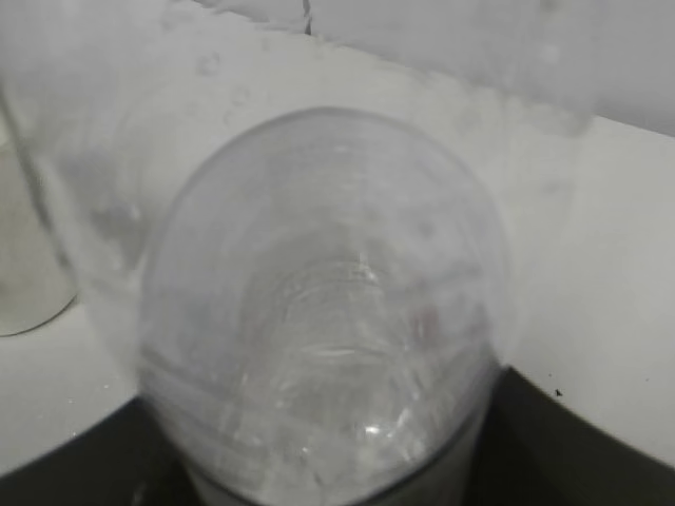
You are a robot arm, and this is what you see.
(1) is point (299, 190) more distant from the lens than point (411, 312)
A. No
B. Yes
Solution: B.
(2) Camera-to-point (74, 254) range?
A. 5 inches
B. 23 inches
C. 11 inches
Solution: C.
(3) Find the distance between point (74, 254) and point (605, 290).
A. 10 inches
B. 22 inches
C. 5 inches
Solution: A.
(4) How far away from the viewer does point (605, 290) sit?
A. 9 inches
B. 4 inches
Solution: A.
(5) At what distance from the camera does point (231, 233) appear?
A. 1 inch
B. 5 inches
C. 11 inches
D. 2 inches
Solution: C.
(6) Can you tell if point (474, 222) is more than 20 inches away from the camera?
A. No
B. Yes
Solution: A.
